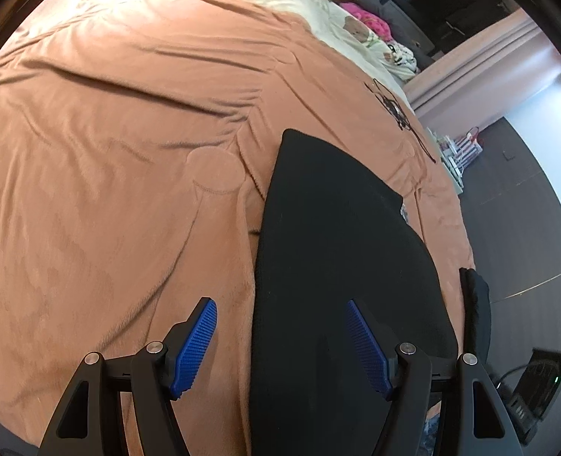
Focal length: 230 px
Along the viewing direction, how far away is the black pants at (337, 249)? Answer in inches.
7.0 in

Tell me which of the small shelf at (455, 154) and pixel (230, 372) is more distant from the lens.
the small shelf at (455, 154)

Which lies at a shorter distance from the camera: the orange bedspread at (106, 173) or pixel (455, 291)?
the orange bedspread at (106, 173)

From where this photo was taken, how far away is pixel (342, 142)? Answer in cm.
33.3 cm

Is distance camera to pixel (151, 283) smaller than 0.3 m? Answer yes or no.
yes

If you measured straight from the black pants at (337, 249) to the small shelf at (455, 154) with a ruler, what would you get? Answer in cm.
159.4 cm

